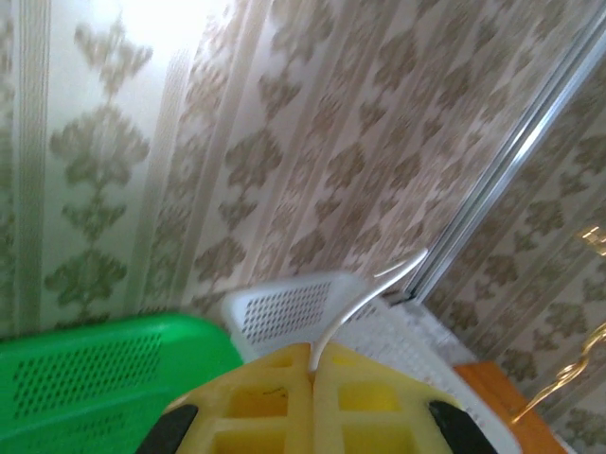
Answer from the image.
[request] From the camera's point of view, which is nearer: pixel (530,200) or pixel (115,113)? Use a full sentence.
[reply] Between pixel (530,200) and pixel (115,113), the one more in the foreground is pixel (115,113).
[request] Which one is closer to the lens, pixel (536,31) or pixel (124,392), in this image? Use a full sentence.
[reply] Pixel (536,31) and pixel (124,392) differ in depth, and the closer of them is pixel (124,392).
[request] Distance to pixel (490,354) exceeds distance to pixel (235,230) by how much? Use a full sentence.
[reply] Pixel (490,354) is more remote from the camera than pixel (235,230) by 36.3 centimeters.
